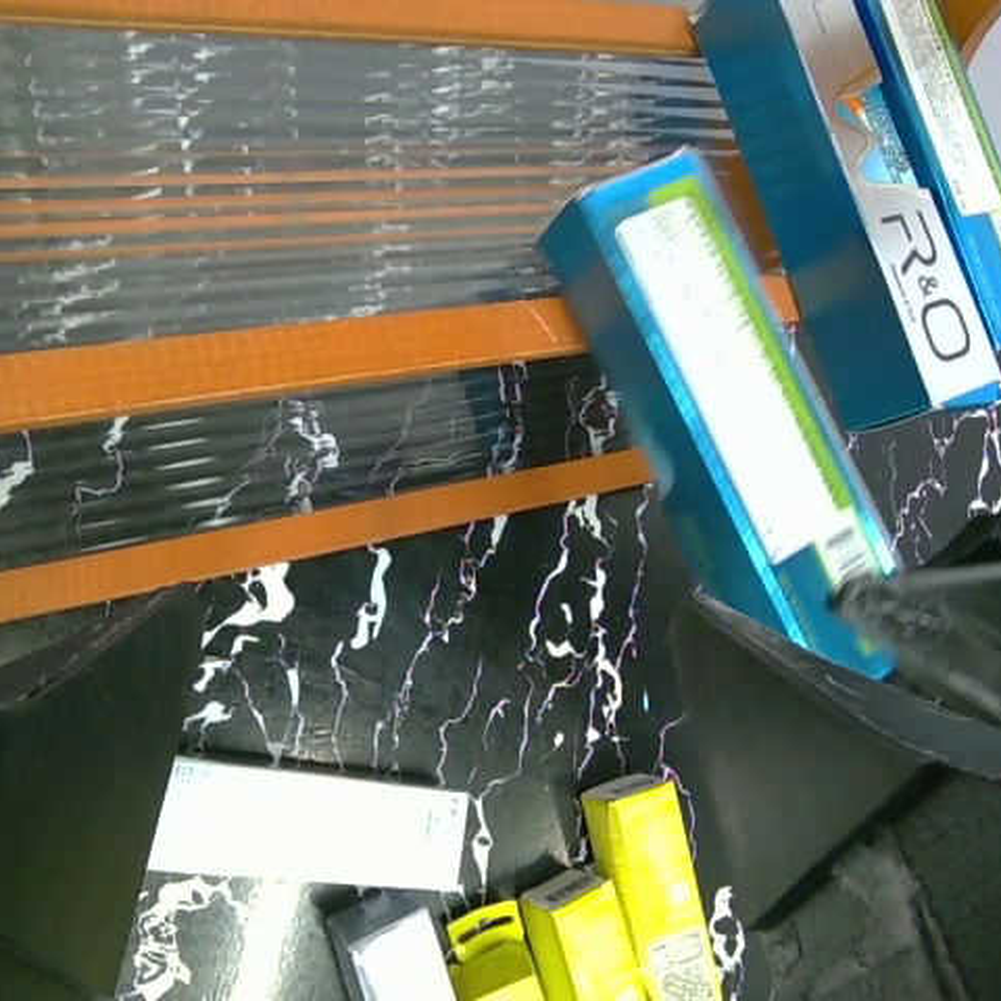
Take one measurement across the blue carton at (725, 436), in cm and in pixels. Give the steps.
Physical span ≈ 5.8 cm
Edges: (657, 470), (816, 392)
Span in pixels = √((816 − 657)² + (470 − 392)²) = 177 px
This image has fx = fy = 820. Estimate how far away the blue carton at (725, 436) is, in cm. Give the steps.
Depth = focal length × physical span ÷ span in pixels = 820 × 5.8 ÷ 177 = 26.9 cm
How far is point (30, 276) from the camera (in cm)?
37.4
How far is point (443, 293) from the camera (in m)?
0.458
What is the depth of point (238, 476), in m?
0.397
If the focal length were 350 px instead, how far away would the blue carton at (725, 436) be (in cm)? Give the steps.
Depth = focal length × physical span ÷ span in pixels = 350 × 5.8 ÷ 177 = 11.5 cm
